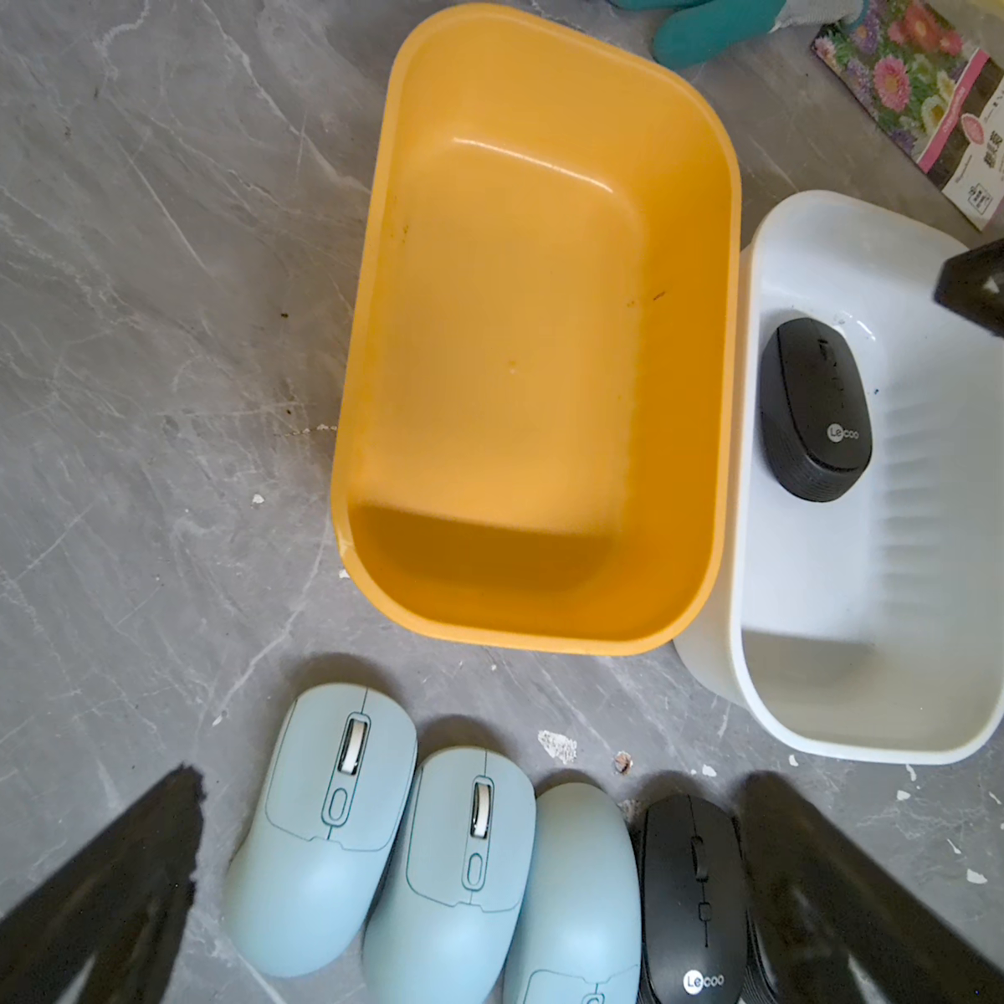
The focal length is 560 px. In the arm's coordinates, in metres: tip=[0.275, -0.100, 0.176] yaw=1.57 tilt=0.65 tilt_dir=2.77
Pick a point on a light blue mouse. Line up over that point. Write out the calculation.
Light blue mouse: at (310, 859)
Where the gripper would land: (364, 653)
Offset right in the picture ≈ -0.022 m
Offset up in the picture ≈ -0.064 m
Picture right, in the arm's axes = (cos(yaw), sin(yaw)) = (cos(1.57), sin(1.57)) = (0.001, 1.000)
Picture up, in the arm's axes = (-sin(yaw), cos(yaw)) = (-1.000, 0.001)
Move = offset right · picture right + offset up · picture up = -0.022 · (0.001, 1.000) + (-0.064) · (-1.000, 0.001) = (0.064, -0.022) m
Target = tip + move = (0.275, -0.100) + (0.064, -0.022) = (0.339, -0.122) m
Distance to move = √(0.064² + (-0.022)²) = 0.068 m
Lined up before moving (within 0.02 m)? 0.068 ≥ 0.02, so no
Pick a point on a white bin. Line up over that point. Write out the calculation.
White bin: at (852, 632)
Where the gripper would land: (364, 653)
Offset right in the picture ≈ 0.276 m
Offset up in the picture ≈ 0.001 m
Picture right, in the arm's axes = (cos(yaw), sin(yaw)) = (cos(1.57), sin(1.57)) = (0.001, 1.000)
Picture up, in the arm's axes = (-sin(yaw), cos(yaw)) = (-1.000, 0.001)
Move = offset right · picture right + offset up · picture up = 0.276 · (0.001, 1.000) + 0.001 · (-1.000, 0.001) = (-0.001, 0.276) m
Target = tip + move = (0.275, -0.100) + (-0.001, 0.276) = (0.274, 0.176) m
Distance to move = √((-0.001)² + 0.276²) = 0.276 m
Lined up before moving (within 0.02 m)? 0.276 ≥ 0.02, so no
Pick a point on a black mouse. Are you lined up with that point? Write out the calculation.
Black mouse: at (812, 391)
Where the gripper would land: (364, 653)
Offset right in the picture ≈ 0.227 m
Offset up in the picture ≈ 0.121 m
Picture right, in the arm's axes = (cos(yaw), sin(yaw)) = (cos(1.57), sin(1.57)) = (0.001, 1.000)
Picture up, in the arm's axes = (-sin(yaw), cos(yaw)) = (-1.000, 0.001)
Move = offset right · picture right + offset up · picture up = 0.227 · (0.001, 1.000) + 0.121 · (-1.000, 0.001) = (-0.121, 0.227) m
Target = tip + move = (0.275, -0.100) + (-0.121, 0.227) = (0.154, 0.127) m
Distance to move = √((-0.121)² + 0.227²) = 0.257 m
Lined up (within 0.02 m)? 0.257 ≥ 0.02, so no
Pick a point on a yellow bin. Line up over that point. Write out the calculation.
Yellow bin: at (534, 493)
Where the gripper would land: (364, 653)
Offset right in the picture ≈ 0.082 m
Offset up in the picture ≈ 0.071 m
Picture right, in the arm's axes = (cos(yaw), sin(yaw)) = (cos(1.57), sin(1.57)) = (0.001, 1.000)
Picture up, in the arm's axes = (-sin(yaw), cos(yaw)) = (-1.000, 0.001)
Move = offset right · picture right + offset up · picture up = 0.082 · (0.001, 1.000) + 0.071 · (-1.000, 0.001) = (-0.071, 0.082) m
Target = tip + move = (0.275, -0.100) + (-0.071, 0.082) = (0.204, -0.018) m
Distance to move = √((-0.071)² + 0.082²) = 0.108 m
Lined up before moving (within 0.02 m)? 0.108 ≥ 0.02, so no
